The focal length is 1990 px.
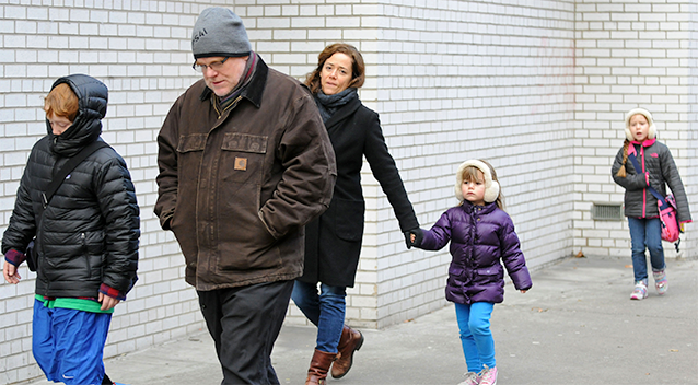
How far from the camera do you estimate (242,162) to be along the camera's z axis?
319 inches

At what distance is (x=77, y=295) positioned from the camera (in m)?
9.15

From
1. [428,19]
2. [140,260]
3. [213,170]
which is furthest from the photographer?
[428,19]

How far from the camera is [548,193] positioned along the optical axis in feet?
68.8

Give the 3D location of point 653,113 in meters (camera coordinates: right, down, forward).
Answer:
(3.36, -0.87, 21.96)

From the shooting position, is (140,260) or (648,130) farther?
(648,130)

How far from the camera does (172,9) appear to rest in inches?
544

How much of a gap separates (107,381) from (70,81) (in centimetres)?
160

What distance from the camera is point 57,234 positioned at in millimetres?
9167

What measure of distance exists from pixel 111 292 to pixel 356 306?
5765 millimetres

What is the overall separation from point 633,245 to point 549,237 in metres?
3.75

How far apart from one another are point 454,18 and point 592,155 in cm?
576

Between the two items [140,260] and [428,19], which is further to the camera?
[428,19]

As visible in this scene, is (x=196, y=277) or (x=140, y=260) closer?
(x=196, y=277)

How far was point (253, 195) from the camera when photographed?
26.5 ft

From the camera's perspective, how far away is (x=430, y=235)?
36.3 ft

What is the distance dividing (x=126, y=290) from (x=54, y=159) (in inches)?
27.6

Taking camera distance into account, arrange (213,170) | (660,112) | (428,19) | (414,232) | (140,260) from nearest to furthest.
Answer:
(213,170) < (414,232) < (140,260) < (428,19) < (660,112)

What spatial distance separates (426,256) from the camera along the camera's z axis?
16.2m

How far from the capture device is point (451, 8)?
16.8 m

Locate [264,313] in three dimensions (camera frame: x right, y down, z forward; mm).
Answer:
(-347, 495, 8162)

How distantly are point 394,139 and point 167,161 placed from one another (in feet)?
21.3

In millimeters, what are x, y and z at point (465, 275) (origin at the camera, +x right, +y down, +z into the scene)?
(651, 462, 11133)
